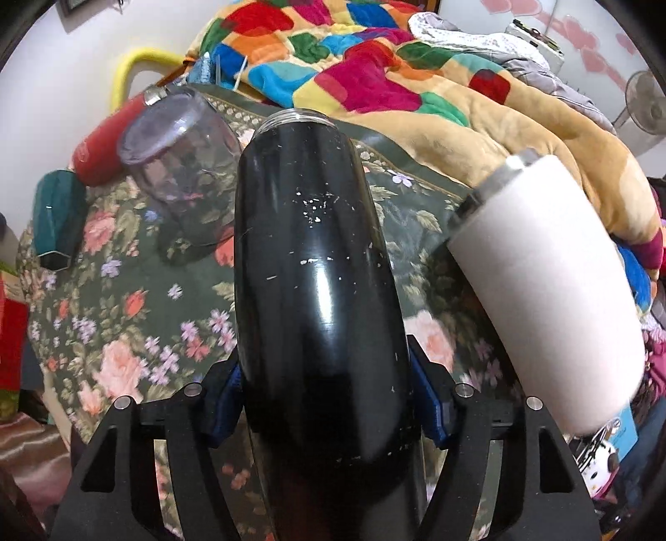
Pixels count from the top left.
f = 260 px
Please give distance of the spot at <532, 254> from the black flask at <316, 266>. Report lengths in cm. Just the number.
8.4

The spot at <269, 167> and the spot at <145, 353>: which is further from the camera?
spot at <145, 353>

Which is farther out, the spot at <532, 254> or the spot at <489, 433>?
spot at <532, 254>

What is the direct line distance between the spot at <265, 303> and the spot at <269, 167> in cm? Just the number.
5.2

